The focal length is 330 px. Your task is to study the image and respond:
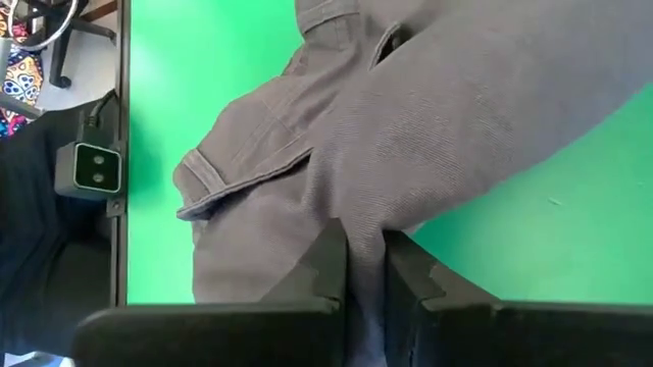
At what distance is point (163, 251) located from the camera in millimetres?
314

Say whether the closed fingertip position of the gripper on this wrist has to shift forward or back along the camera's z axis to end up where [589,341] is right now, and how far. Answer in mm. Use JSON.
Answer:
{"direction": "back", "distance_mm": 75}

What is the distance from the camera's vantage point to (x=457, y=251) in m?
0.231

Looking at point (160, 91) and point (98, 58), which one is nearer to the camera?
point (160, 91)

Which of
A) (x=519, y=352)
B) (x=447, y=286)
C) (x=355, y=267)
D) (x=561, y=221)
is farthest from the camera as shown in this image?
(x=561, y=221)

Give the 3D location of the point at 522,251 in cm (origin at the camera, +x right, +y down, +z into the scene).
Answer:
(13.2, 4.5, 21.8)

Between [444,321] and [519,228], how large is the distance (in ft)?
0.664

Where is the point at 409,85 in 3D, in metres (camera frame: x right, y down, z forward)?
(0.026, -0.030, 0.100)

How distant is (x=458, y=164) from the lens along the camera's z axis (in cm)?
8.9

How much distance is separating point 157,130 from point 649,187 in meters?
0.405

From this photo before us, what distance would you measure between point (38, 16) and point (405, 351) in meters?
2.431

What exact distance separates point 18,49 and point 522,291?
247.5 centimetres

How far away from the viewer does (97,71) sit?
64.88 inches

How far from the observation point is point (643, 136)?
20.7 cm

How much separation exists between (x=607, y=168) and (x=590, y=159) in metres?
0.011

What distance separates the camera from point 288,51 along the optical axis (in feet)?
1.012

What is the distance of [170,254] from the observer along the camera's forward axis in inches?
12.23

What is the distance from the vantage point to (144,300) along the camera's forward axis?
31.1 cm

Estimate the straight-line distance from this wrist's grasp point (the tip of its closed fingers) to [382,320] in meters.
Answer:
0.029

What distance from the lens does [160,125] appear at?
0.344 metres

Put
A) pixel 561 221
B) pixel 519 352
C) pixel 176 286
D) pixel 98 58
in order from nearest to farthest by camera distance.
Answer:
pixel 519 352
pixel 561 221
pixel 176 286
pixel 98 58

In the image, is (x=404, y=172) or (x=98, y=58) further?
(x=98, y=58)

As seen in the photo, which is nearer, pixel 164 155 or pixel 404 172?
pixel 404 172

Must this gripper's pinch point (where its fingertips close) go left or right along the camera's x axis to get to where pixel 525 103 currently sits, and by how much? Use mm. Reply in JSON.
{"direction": "right", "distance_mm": 47}

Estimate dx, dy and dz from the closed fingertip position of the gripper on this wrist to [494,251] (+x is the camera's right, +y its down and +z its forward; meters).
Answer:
(0.105, 0.027, 0.114)

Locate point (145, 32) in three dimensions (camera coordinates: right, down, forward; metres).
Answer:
(-0.206, -0.174, 0.375)

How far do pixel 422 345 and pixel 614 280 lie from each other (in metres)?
0.212
